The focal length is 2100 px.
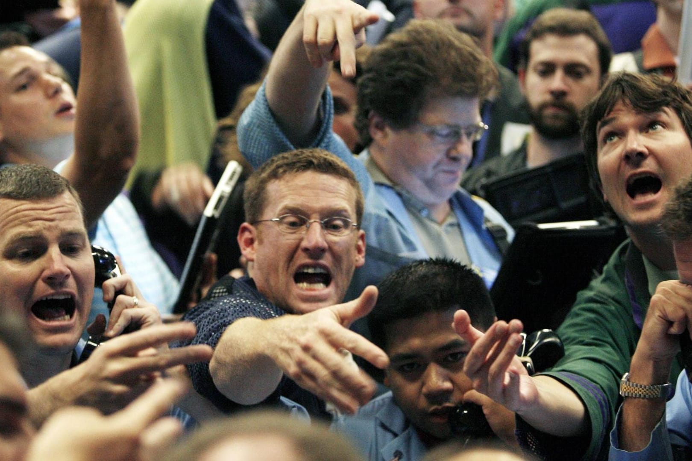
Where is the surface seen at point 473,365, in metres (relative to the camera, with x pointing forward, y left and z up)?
(4.69, -0.28, -0.30)

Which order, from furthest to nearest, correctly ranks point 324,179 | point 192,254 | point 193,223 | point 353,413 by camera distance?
point 193,223 > point 192,254 > point 324,179 > point 353,413

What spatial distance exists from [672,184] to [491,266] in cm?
169

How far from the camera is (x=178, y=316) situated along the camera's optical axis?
261 inches

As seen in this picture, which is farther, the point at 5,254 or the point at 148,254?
the point at 148,254

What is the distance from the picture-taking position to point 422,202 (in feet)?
24.8

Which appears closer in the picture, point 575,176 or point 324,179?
point 324,179

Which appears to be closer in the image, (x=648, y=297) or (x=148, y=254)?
(x=648, y=297)

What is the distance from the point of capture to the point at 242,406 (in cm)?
511

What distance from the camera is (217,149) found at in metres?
9.04

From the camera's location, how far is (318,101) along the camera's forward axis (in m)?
6.54

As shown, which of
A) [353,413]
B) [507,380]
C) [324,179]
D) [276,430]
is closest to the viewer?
[276,430]

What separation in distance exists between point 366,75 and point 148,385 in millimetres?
3771

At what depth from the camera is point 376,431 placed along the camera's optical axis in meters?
5.86

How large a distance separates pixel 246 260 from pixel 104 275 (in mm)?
777

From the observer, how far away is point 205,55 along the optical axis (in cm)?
1012

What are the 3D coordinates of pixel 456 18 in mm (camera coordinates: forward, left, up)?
(9836, -519, 993)

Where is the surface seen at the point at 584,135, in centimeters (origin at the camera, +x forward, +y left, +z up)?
(648, -74, 29)

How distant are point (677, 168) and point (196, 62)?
4.43 metres

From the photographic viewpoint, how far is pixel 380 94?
7.60 metres

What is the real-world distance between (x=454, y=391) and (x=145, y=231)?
345 centimetres

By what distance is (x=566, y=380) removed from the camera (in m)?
5.46

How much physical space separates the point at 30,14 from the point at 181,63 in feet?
2.94
